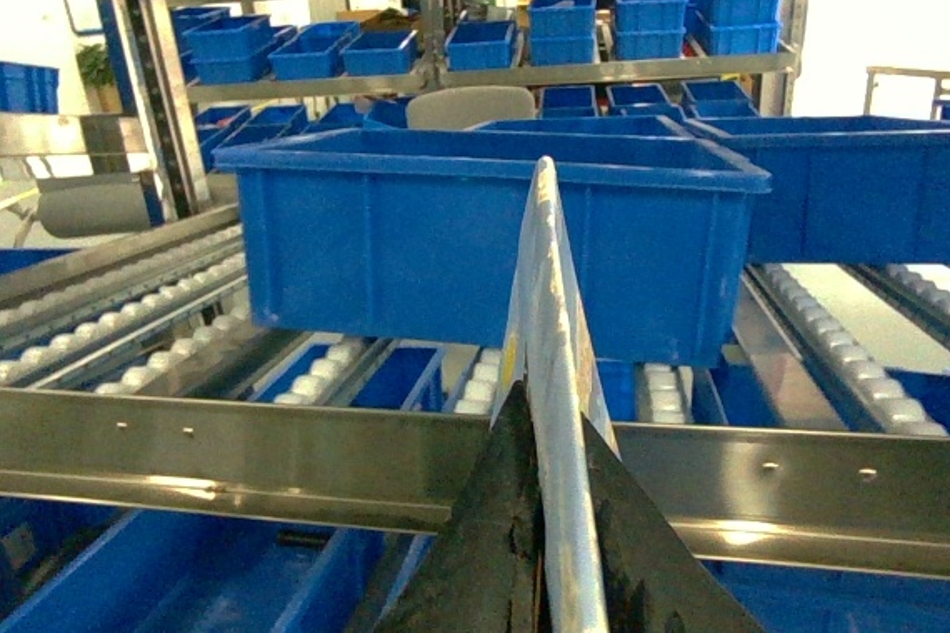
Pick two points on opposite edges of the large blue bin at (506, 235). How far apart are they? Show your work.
Real size ≈ 44.0 cm
Edge pixels: (242, 211), (741, 257)
Size in the image = sqrt((741 - 242)^2 + (257 - 211)^2) = 501 px
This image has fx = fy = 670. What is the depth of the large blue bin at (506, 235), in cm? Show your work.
Depth = focal length * real size / size in the image = 670 * 44.0 / 501 = 58.8 cm
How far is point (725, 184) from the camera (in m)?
0.521
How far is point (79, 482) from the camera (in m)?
0.560
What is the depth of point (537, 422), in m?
0.081
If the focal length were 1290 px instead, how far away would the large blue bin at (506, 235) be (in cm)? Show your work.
Depth = focal length * real size / size in the image = 1290 * 44.0 / 501 = 113.3 cm
